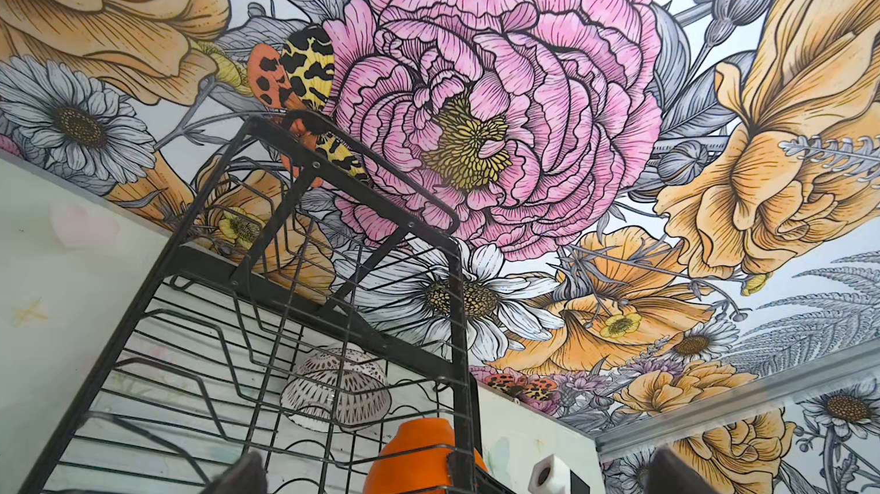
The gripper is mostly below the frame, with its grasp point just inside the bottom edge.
Is the orange bowl at column 417, row 471 positioned to the left or right of the gripper in this frame?
=> left
Is the dish rack at column 244, row 307 positioned to the left or right of the gripper in this frame?
=> left
Give the along-axis distance from the fingertip plane to the orange bowl at column 417, row 471. Give it in cm. Number only.
=> 14.9
Question for the scene: gripper goes 20 cm ahead in its facing direction — is the dish rack at column 244, row 307 still beyond it? Return a boolean.
=> True
